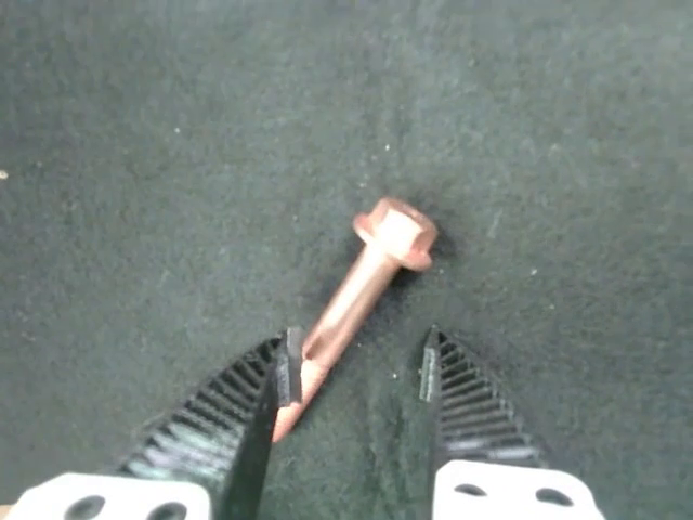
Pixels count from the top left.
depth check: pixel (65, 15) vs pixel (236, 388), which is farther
I'd go with pixel (65, 15).
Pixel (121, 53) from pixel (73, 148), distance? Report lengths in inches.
Close to 1.9 in.
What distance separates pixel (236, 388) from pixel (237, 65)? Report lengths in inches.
About 5.3 in, straight-line.
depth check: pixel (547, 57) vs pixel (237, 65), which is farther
Pixel (237, 65) is more distant.
